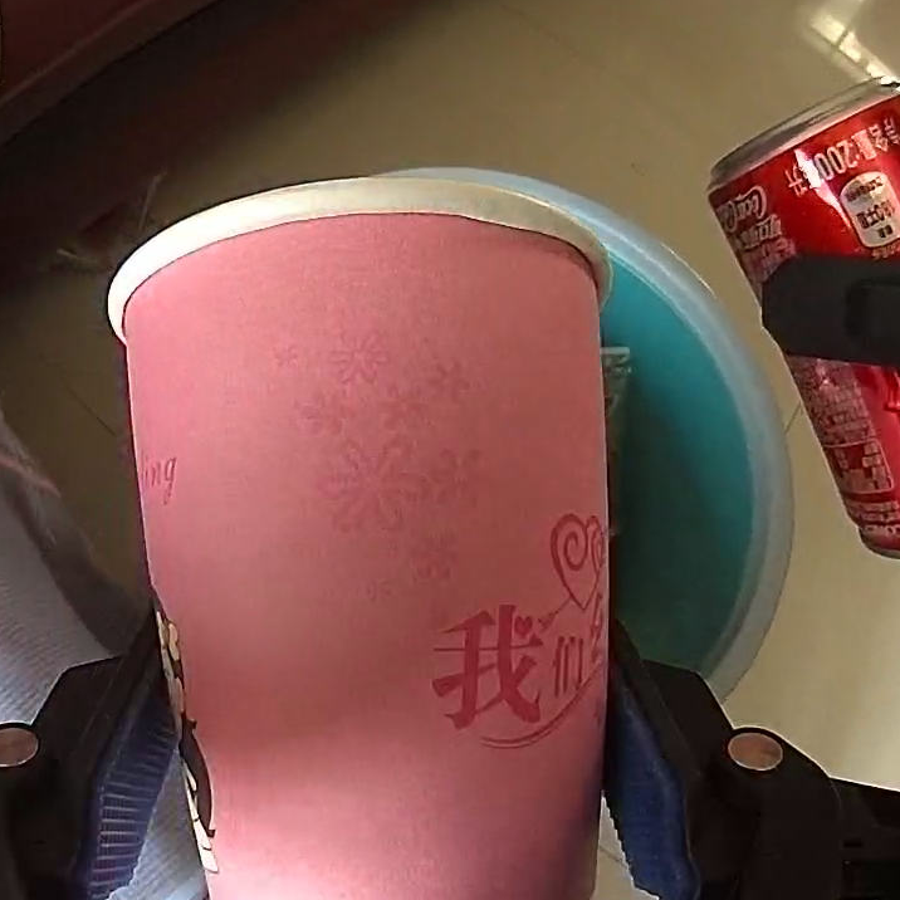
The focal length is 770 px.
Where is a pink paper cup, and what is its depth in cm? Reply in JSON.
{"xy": [367, 367], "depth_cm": 8.0}
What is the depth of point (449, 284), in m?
0.082
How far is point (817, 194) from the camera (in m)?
0.125
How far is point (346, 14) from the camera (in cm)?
68.6
